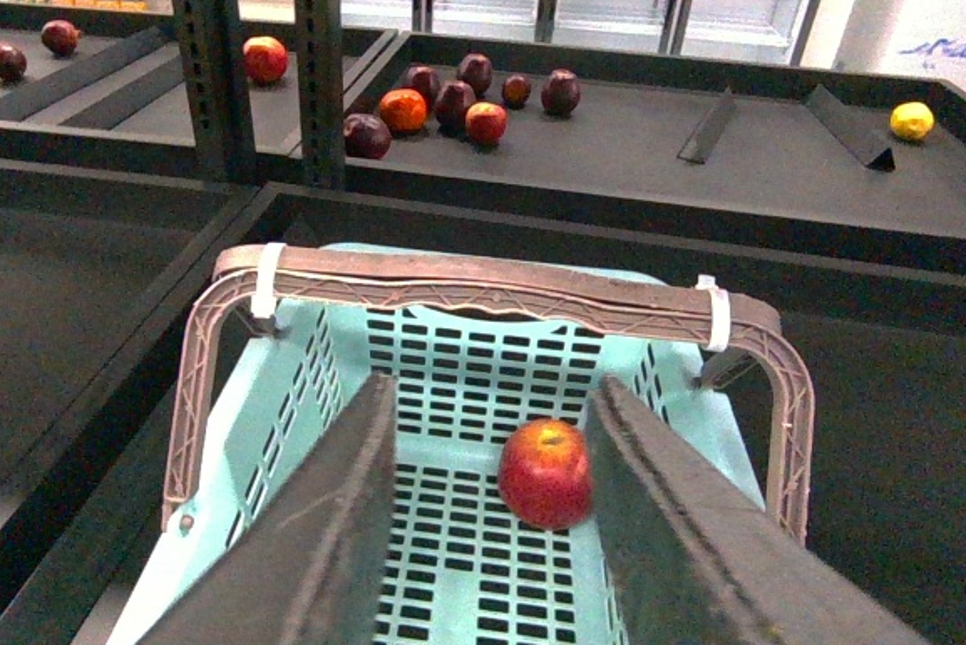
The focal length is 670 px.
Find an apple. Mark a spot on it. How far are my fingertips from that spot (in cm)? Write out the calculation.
Where the fingertips would meet: at (487, 391), depth ≈ 10.2 cm
Apple: at (546, 473), depth ≈ 51.2 cm
Forward = object depth - fingertip depth = 51.2 - 10.2 = 41.0 cm
Right of the fingertips ≈ 8.1 cm
Down from the fingertips ≈ 15.0 cm
Distance = sqrt(forward^2 + right^2 + down^2) = sqrt(41.0^2 + 8.1^2 + 15.0^2) = 44.4 cm
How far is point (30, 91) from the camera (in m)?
1.297
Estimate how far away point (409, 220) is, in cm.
85.1
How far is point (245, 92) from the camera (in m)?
0.911
